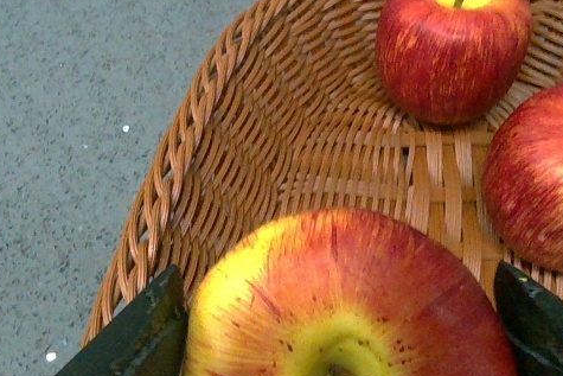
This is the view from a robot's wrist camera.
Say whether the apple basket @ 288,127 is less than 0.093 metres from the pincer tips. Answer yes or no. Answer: no
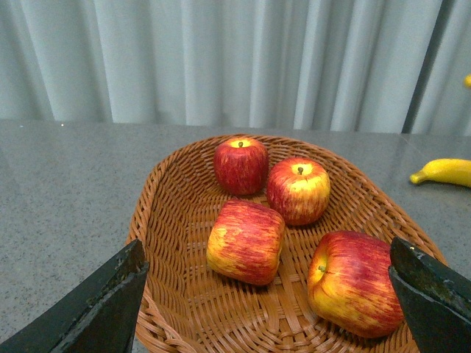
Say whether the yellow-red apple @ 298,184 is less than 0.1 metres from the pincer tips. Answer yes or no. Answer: no
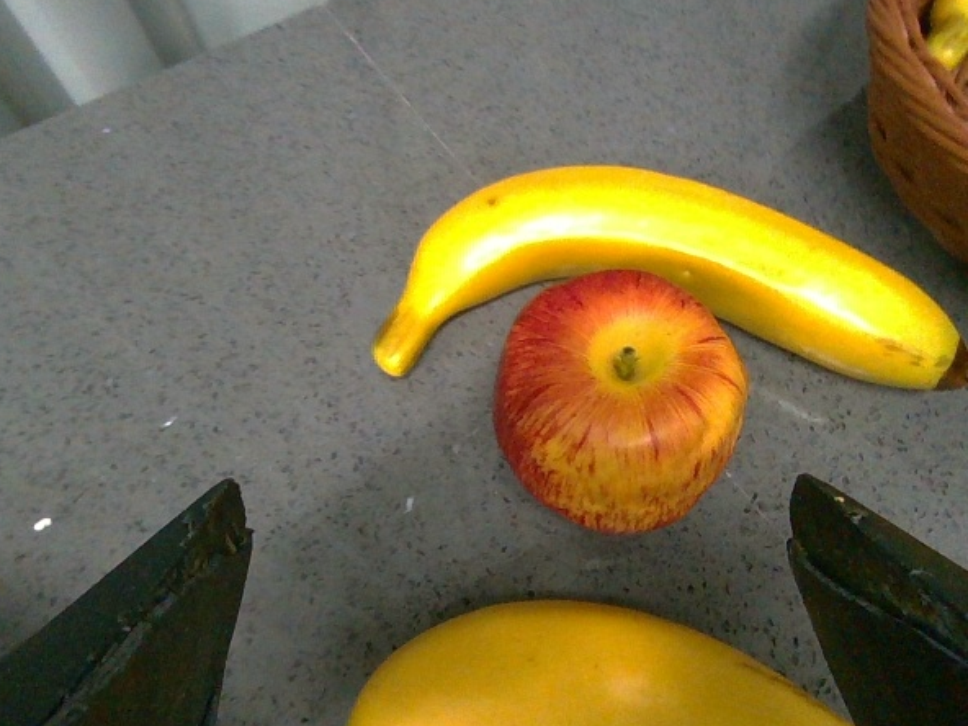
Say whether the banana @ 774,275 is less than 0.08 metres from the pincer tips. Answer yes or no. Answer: no
